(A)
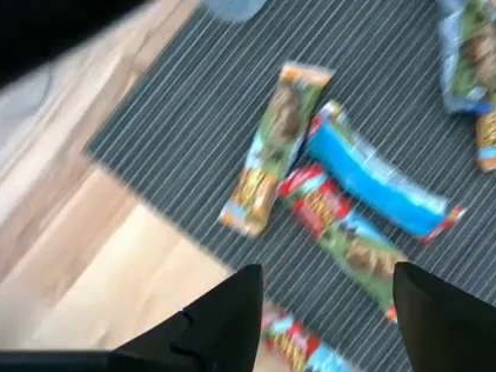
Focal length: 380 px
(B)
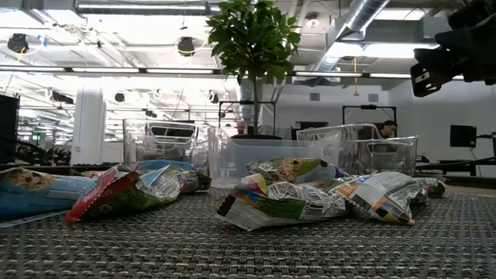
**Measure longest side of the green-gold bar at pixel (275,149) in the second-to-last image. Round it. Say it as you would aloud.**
Fourteen centimetres

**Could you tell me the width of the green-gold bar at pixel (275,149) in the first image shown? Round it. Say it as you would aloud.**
Three centimetres

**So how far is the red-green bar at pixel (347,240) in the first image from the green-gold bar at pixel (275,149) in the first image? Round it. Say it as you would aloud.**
Nine centimetres

